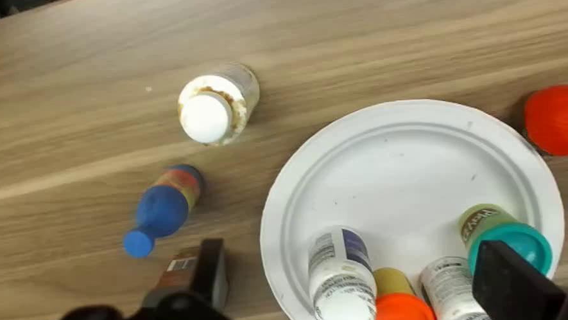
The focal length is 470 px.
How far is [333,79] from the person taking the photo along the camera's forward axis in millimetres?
341

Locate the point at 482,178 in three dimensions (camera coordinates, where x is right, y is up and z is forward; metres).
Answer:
(0.145, -0.014, 0.353)

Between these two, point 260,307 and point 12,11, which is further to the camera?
point 12,11

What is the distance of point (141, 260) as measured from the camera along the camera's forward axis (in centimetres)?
39.4

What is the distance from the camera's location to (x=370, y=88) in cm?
34.1

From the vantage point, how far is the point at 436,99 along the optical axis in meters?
0.341

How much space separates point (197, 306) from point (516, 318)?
9.1cm

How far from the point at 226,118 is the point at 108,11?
15.0cm

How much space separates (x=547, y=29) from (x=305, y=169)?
7.21 inches

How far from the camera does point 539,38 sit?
12.82 inches

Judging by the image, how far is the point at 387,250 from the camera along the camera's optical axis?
37.5cm

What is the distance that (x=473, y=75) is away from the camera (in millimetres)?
335

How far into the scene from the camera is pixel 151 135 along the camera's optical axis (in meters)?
0.361

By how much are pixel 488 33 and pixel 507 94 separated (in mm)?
44

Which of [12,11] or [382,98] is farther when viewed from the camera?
[12,11]

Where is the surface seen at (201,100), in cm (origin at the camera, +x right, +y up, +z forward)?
(-4.4, 3.2, 25.3)

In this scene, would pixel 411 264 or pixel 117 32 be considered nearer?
pixel 117 32

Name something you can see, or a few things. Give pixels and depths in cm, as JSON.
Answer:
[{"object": "spice jar", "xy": [180, 272], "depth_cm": 34.3}]
